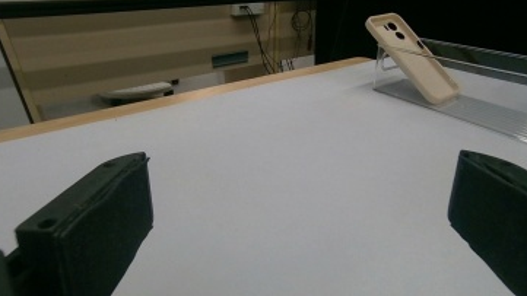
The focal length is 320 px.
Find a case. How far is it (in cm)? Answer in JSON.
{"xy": [412, 57], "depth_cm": 48.0}
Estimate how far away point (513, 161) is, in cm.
32.2
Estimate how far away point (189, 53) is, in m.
1.512
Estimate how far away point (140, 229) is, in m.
0.086
